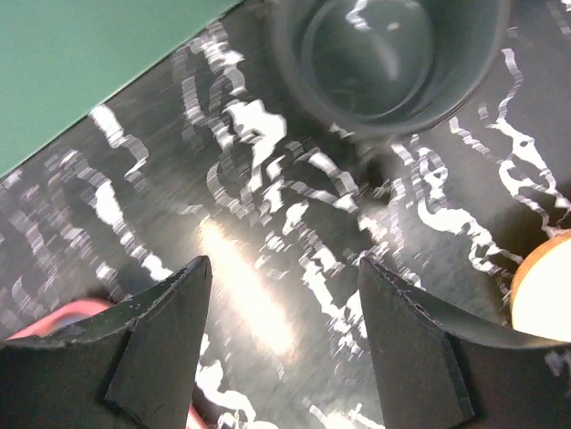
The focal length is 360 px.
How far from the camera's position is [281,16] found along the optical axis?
21.6 centimetres

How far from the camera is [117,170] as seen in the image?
0.250m

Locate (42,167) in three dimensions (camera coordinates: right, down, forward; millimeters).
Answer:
(-174, -34, 255)

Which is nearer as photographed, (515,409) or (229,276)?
(515,409)

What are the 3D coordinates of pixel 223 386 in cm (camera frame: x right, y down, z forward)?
(-5.0, 13.9, 28.5)

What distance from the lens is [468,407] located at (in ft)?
0.201

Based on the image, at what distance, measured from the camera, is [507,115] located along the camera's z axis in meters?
0.218

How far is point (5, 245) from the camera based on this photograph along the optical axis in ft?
0.895

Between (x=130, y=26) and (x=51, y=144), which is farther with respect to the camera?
(x=51, y=144)

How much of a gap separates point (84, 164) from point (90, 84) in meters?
0.055

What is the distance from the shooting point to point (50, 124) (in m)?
0.246

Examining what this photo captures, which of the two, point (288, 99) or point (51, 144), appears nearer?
point (288, 99)

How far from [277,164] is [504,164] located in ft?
0.478

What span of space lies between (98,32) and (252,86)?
0.340 feet

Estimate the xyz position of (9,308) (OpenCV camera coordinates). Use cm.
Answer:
(-22.3, 7.6, 28.6)

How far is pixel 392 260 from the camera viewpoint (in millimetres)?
247

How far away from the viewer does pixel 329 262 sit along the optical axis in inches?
9.91

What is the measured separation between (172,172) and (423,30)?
0.182 metres

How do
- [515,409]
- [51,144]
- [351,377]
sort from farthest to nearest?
[351,377] > [51,144] > [515,409]

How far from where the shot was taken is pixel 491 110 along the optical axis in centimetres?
21.8

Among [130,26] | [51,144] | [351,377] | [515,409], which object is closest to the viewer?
[515,409]

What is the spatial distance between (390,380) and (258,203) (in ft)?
0.528

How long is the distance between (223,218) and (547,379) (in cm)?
22.1
